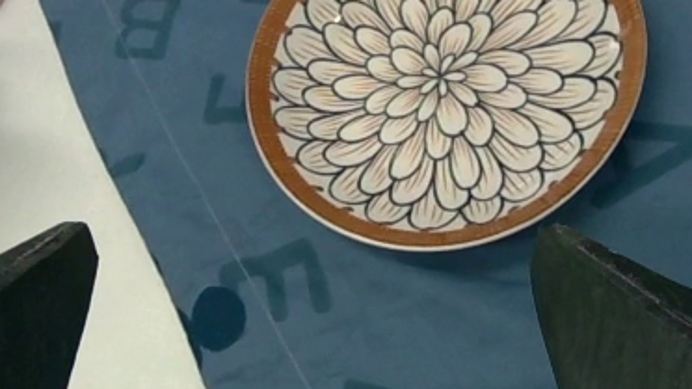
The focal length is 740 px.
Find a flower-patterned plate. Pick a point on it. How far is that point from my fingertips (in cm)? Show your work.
Where the fingertips would meet: pixel (308, 238), depth: about 14.9 cm
Flower-patterned plate: pixel (449, 64), depth: about 40.1 cm
Forward = object depth - fingertip depth = 40.1 - 14.9 = 25.2 cm
Right of the fingertips: about 7.7 cm
Down from the fingertips: about -5.9 cm
Distance = sqrt(forward^2 + right^2 + down^2) = sqrt(25.2^2 + 7.7^2 + (-5.9)^2) = 27.0 cm
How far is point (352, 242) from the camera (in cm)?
38.4
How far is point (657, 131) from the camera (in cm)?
35.4
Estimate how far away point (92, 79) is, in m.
0.498
